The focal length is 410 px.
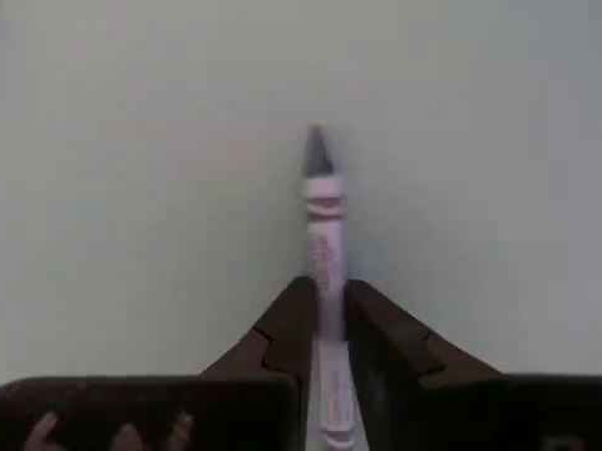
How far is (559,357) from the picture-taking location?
0.110 meters

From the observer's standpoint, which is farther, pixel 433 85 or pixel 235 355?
pixel 433 85

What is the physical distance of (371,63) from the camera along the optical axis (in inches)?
4.32

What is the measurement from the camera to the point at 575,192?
10.9 cm

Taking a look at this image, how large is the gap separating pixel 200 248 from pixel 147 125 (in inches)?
1.45

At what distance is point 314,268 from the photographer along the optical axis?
105 mm

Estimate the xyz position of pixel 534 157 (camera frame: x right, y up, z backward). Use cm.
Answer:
(6.2, 1.8, -10.9)

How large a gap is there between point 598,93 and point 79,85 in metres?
0.140

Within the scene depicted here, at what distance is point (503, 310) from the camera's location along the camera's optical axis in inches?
4.32

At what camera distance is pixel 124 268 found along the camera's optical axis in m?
0.111

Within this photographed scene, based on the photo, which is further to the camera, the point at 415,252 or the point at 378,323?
the point at 415,252

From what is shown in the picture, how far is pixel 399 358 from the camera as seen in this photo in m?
0.067

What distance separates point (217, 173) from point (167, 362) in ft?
0.177

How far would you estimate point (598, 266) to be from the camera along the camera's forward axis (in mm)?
110

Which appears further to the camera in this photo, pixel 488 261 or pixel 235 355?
pixel 488 261

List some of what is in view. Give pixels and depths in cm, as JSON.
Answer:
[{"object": "single pale purple-grey crayon", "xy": [324, 238], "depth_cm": 10.3}]

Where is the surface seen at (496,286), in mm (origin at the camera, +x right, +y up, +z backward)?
(52, -16, -110)

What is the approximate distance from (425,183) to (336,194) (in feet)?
0.083
